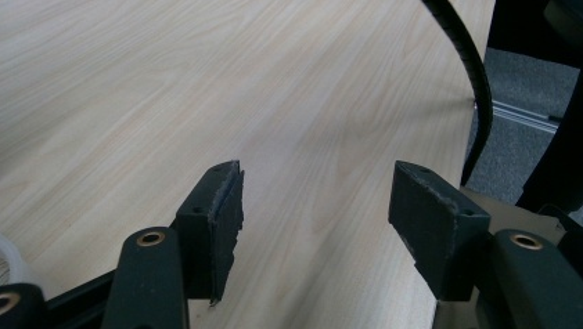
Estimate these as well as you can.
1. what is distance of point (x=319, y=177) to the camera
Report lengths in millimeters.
191
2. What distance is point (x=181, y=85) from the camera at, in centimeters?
24.3
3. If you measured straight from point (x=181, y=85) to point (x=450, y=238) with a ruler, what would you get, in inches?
9.0
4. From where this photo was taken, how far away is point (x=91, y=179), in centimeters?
18.6
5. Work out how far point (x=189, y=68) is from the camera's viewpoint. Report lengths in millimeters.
256
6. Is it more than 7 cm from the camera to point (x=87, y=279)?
Yes.
